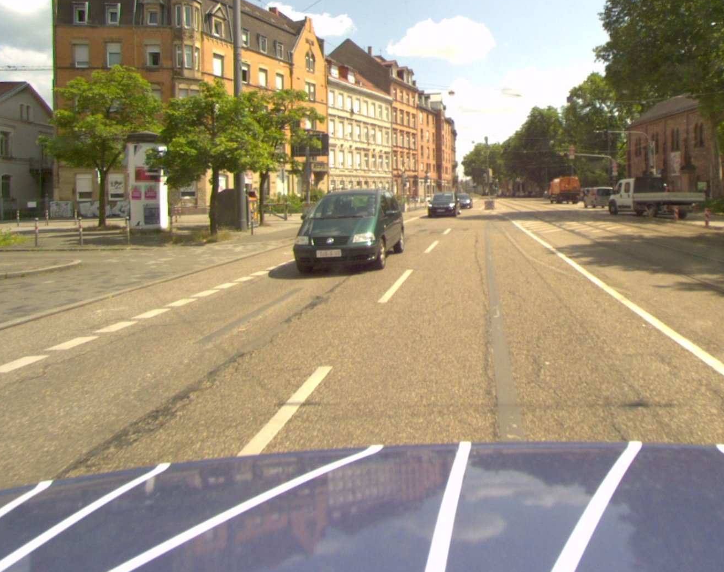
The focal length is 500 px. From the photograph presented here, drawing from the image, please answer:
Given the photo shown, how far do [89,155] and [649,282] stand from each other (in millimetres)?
25593

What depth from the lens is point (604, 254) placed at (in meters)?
12.1

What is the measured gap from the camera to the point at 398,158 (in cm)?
7150

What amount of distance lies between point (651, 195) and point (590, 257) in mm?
17544

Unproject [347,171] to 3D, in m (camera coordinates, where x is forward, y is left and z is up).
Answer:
(60.64, 1.26, 13.68)

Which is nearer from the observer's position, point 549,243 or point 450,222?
point 549,243

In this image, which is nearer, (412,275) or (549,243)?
(412,275)

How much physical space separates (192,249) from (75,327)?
997cm

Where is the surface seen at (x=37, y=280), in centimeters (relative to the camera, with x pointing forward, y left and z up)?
(1266, 668, 30)

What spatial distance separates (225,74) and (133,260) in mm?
33456

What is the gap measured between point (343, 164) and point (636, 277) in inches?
2131

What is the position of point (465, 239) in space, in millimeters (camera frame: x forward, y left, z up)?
(16108, -3495, 1464)

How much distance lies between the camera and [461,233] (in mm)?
18723

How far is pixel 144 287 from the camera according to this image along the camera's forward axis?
38.0ft

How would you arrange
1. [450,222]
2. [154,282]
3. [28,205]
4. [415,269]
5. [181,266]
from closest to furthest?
[415,269]
[154,282]
[181,266]
[450,222]
[28,205]

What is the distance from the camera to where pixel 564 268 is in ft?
33.1

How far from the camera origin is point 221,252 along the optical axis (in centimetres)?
1734

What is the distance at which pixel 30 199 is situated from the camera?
4879 centimetres

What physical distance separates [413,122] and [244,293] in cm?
7061

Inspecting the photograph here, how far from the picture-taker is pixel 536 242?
15.3 m

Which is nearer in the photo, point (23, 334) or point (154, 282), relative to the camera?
point (23, 334)

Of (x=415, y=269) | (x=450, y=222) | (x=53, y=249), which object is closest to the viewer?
(x=415, y=269)

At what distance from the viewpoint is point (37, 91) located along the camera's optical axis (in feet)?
157
